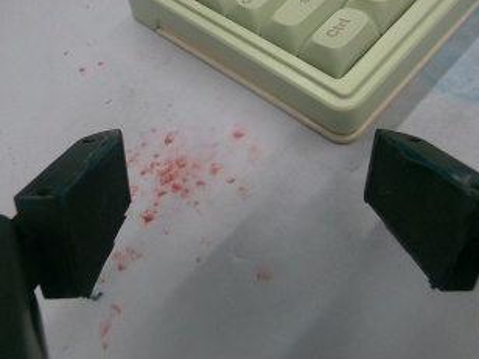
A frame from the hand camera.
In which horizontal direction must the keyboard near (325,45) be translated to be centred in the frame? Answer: left
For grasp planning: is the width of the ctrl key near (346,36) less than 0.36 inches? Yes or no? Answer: no
